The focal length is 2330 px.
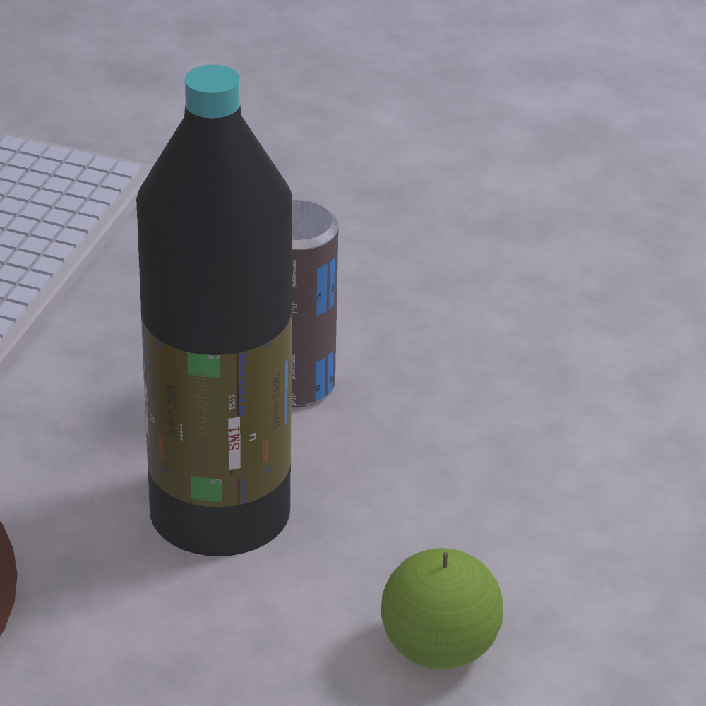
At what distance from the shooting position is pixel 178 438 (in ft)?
4.501

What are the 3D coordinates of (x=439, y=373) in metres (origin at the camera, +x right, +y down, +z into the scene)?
(0.058, 0.014, 1.570)

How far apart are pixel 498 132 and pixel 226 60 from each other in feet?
0.784

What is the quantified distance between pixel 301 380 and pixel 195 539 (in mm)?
154

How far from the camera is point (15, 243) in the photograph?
5.417 feet

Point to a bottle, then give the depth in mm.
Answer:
[216, 327], 1315 mm

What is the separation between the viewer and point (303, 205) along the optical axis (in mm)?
1487

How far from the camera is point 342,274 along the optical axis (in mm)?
1659

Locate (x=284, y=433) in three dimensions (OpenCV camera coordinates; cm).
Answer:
(-4.1, 4.8, 139.8)

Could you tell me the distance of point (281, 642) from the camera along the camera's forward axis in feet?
4.476

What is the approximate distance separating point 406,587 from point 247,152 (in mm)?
261

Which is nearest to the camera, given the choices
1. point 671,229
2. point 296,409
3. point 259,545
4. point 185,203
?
point 185,203

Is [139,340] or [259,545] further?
[139,340]

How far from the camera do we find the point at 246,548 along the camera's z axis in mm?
1423

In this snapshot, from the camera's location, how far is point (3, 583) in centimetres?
137.4

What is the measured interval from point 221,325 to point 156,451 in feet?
0.388

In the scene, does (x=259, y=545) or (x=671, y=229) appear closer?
(x=259, y=545)

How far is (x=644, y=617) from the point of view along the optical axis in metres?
1.387
